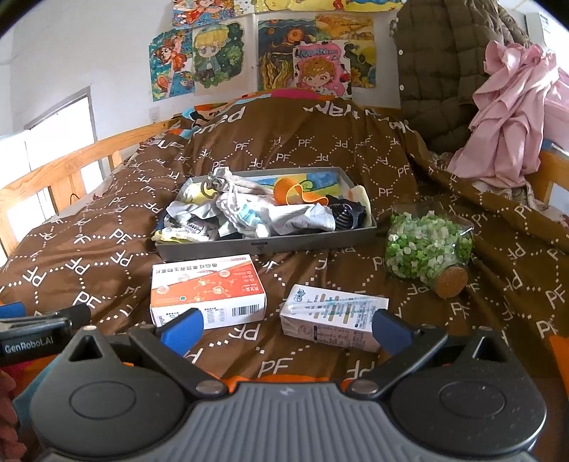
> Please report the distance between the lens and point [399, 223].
360 millimeters
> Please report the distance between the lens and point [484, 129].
398 millimeters
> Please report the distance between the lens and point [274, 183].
573 millimeters
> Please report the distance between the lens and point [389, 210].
426 millimeters
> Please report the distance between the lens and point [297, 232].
383 millimeters
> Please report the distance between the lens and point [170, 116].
1109 millimeters
